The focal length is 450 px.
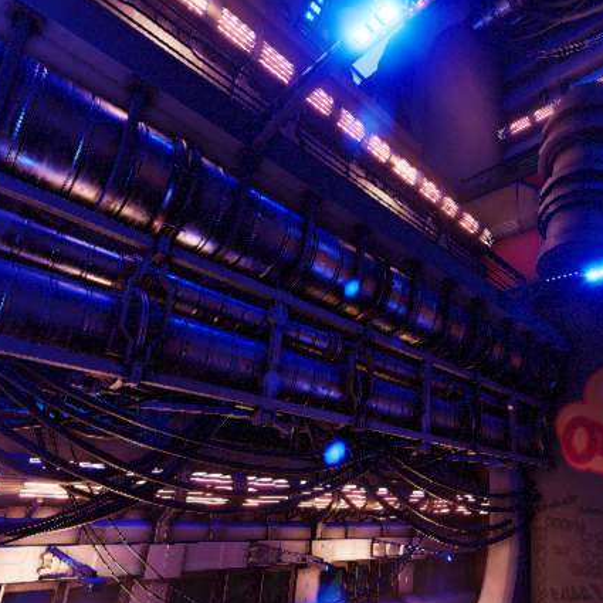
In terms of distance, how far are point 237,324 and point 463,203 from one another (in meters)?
21.0

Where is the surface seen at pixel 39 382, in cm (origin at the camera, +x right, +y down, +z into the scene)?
(-419, 136, 766)

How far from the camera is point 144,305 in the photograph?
25.3ft

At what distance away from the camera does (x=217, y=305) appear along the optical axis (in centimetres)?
954

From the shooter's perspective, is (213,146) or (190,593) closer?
(213,146)

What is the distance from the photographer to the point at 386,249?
11407 millimetres

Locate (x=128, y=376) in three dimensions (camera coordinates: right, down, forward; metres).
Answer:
(-2.60, 1.19, 7.10)

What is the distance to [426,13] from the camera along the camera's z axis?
3104cm

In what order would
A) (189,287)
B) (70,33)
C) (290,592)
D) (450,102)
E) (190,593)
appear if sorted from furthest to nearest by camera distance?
(450,102) > (290,592) > (190,593) > (189,287) > (70,33)

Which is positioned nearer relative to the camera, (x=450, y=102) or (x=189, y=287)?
(x=189, y=287)

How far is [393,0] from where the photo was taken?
21.3 ft

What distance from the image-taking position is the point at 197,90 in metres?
8.24

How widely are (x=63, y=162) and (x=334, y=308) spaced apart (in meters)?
5.59

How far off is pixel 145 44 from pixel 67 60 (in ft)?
3.78

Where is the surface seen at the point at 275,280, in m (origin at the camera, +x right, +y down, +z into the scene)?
(-0.47, -0.37, 9.40)

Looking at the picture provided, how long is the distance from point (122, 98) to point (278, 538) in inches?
451

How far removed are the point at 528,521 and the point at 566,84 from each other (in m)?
32.0

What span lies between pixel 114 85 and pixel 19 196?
239 centimetres

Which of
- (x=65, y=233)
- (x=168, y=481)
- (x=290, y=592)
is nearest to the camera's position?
(x=168, y=481)

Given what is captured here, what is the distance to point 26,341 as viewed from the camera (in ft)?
22.6

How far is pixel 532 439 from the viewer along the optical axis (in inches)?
615

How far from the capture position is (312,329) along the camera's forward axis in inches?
436

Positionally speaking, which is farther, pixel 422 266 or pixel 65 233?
pixel 422 266
